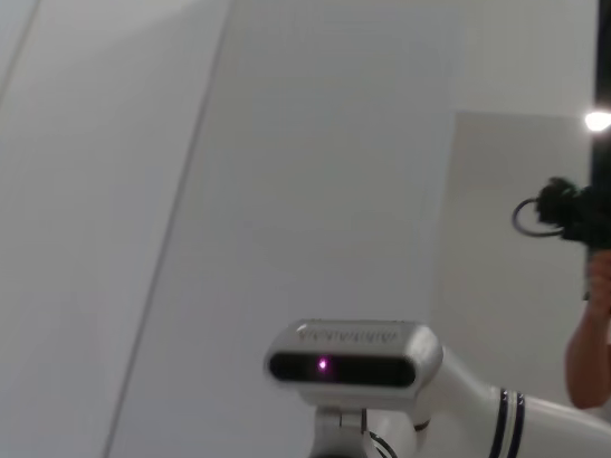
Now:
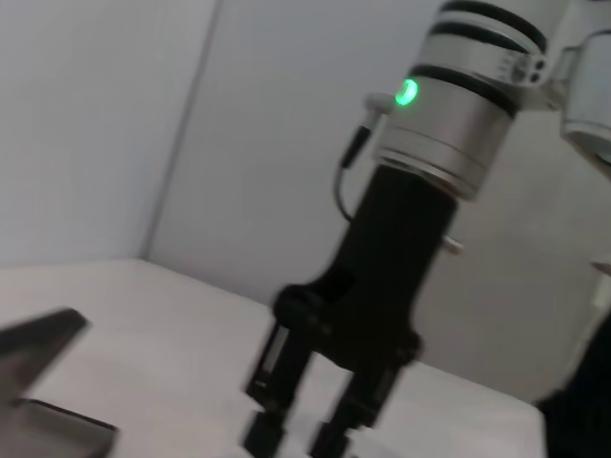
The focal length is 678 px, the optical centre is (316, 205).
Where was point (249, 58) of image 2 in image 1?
[178, 397]
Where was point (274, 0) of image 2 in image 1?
[202, 332]
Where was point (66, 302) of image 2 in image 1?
out of view
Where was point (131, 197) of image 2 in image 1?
out of view
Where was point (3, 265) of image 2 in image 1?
out of view
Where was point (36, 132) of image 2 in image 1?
out of view
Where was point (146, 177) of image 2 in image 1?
out of view
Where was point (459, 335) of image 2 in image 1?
out of view
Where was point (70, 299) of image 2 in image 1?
out of view
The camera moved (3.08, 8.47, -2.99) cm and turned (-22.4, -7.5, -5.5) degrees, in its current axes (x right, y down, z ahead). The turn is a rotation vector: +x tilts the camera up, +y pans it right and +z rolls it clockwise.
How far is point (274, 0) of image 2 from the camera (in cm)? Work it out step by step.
In image 1: (202, 332)
Lens distortion: small
Corrected for the turn = (202, 332) rotated by (22.4, 7.5, 5.5) degrees = (294, 56)
Shift in y = 56 − 0 = 56 px
Pixels from centre = 56 − 205 = -149 px
Depth = (focal length × move down − pixels from centre × move ahead) / shift = (678 × 8.47 − (-149) × (-2.99)) / 56 = (5742.66 − 445.51) / 56 = 5297.15 / 56 = 94.6 cm
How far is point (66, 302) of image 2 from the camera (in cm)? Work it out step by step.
In image 1: out of view, so can't triangulate
Depth by eye ≈ 69.9 cm
